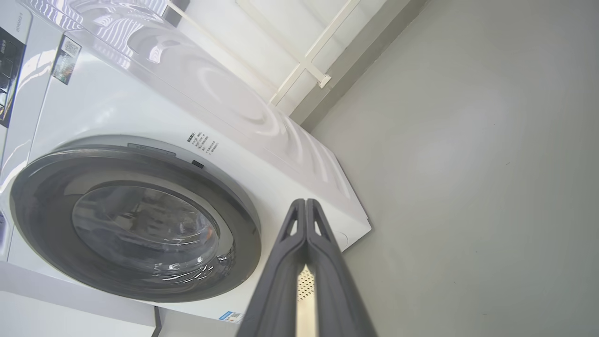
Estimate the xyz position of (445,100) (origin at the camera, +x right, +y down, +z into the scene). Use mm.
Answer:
(439, -252, 656)

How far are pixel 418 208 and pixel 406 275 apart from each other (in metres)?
0.17

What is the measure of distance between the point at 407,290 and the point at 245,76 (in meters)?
1.24

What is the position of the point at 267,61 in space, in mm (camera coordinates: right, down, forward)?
(-149, -673, 1222)

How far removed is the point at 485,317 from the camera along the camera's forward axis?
363 millimetres

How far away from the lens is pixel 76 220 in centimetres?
46.1

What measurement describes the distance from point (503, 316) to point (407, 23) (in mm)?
1186

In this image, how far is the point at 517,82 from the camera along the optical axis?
510 mm

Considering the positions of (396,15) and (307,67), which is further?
(307,67)

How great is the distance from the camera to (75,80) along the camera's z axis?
1.062 feet

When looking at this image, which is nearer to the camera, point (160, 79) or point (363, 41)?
point (160, 79)

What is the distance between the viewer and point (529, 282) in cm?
34.1

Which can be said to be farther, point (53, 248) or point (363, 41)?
point (363, 41)

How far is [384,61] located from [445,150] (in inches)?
26.21

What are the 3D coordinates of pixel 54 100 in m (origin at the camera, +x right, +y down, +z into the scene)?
(-0.366, -0.131, 0.335)

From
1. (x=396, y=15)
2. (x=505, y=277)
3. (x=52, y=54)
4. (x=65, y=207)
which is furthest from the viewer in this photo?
(x=396, y=15)

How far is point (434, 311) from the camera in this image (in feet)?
1.40

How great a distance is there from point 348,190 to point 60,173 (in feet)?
2.11

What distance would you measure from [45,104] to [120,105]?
11.2 centimetres

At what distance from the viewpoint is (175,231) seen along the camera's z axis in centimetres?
54.9

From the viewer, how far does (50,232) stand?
1.472 feet

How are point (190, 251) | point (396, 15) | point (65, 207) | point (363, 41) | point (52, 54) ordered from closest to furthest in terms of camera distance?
point (52, 54)
point (65, 207)
point (190, 251)
point (396, 15)
point (363, 41)

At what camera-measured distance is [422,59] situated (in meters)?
0.83
